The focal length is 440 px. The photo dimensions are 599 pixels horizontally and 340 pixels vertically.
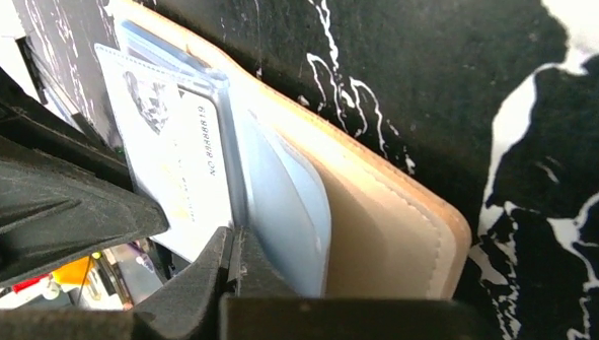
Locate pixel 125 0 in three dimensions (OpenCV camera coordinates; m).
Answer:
(-0.068, -0.066, 0.167)

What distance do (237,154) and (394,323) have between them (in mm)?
100

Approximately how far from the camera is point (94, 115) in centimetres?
33.6

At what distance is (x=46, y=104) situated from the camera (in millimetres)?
601

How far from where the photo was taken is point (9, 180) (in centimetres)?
15.4

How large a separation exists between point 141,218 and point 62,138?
0.157ft

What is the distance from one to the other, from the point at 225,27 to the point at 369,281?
7.5 centimetres

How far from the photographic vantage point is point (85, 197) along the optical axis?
161mm

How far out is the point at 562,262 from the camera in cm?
6.8

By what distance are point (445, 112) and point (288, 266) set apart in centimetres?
6.8

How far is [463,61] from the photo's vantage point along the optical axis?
68 millimetres

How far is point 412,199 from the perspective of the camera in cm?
8.0

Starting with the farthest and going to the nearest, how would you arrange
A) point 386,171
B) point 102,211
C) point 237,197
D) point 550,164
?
point 102,211 > point 237,197 > point 386,171 > point 550,164

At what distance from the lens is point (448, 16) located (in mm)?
67

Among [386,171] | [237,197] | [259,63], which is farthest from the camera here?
[237,197]

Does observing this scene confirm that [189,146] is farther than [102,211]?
No

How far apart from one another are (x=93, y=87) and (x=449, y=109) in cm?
27.9

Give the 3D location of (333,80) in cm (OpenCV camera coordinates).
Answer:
(0.7, -1.8, 9.2)

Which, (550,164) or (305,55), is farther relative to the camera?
(305,55)

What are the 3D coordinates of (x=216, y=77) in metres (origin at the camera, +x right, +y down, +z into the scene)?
(-0.023, -0.025, 0.119)

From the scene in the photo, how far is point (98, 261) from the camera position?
2.608ft

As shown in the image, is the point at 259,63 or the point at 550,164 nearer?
the point at 550,164
